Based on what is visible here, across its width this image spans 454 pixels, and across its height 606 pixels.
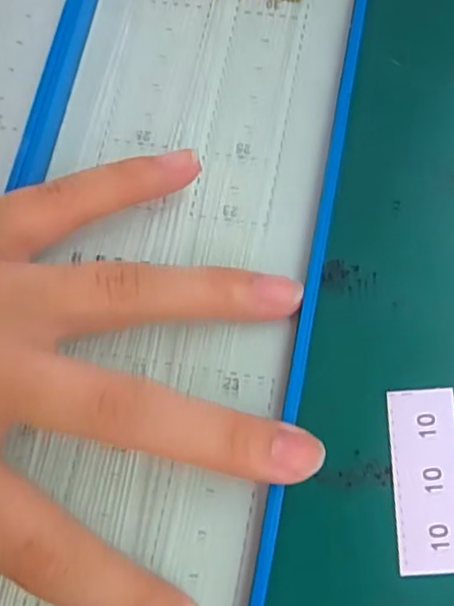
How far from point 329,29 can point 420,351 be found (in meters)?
0.10

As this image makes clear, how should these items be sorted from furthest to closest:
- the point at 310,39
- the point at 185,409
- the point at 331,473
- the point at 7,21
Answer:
the point at 7,21 > the point at 310,39 > the point at 331,473 > the point at 185,409

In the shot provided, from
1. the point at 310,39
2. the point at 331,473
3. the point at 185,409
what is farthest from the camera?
the point at 310,39

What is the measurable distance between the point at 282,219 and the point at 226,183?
21 millimetres

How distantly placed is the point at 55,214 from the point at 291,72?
8.2 cm

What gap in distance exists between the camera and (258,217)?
0.18 metres

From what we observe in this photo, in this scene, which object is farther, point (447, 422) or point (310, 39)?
point (310, 39)

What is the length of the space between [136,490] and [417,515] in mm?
73

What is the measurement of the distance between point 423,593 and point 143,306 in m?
0.10

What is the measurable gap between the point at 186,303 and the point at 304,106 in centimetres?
7.2

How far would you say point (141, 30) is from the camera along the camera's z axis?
0.657 feet

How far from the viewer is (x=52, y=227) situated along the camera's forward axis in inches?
6.69

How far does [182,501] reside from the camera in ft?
0.53

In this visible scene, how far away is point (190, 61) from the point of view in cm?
19.5

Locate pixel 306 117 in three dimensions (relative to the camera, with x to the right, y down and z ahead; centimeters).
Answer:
(2.4, -5.5, 18.3)

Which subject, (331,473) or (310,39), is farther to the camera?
(310,39)

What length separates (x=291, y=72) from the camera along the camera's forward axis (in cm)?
18.9

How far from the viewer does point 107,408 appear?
0.450 ft

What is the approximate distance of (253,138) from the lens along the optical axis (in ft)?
0.61

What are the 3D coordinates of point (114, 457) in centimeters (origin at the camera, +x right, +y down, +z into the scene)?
(-2.8, 4.0, 16.8)

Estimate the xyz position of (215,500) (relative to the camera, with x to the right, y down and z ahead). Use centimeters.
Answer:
(-0.2, 5.0, 16.1)

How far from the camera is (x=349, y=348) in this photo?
171 mm

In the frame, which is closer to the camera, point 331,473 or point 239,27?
point 331,473
